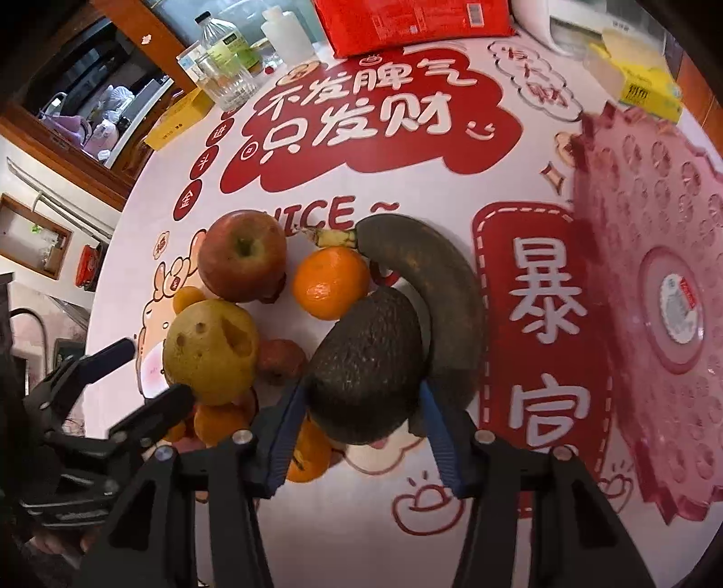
Say the depth of the spot at pixel 294,222.
Answer: ~210 mm
For this image, determine the depth of the spot at pixel 241,114.
Answer: ~310 mm
In this picture, how far from the camera is the spot at pixel 182,219?
Answer: ~273 mm
Find out if the spot at pixel 422,514 is farther than 200 mm from the camera
Answer: no
